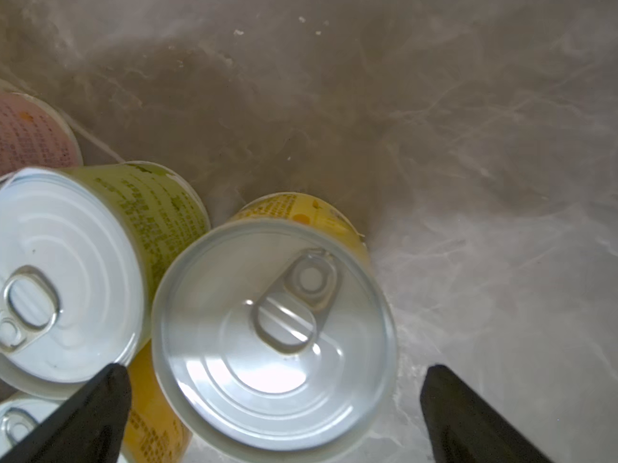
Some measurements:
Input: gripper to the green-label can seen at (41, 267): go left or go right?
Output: The answer is left.
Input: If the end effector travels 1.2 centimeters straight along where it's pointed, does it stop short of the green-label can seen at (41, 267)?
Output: Yes
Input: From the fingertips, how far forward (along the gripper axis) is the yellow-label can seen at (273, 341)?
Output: The yellow-label can seen at (273, 341) is 0.9 centimeters ahead.
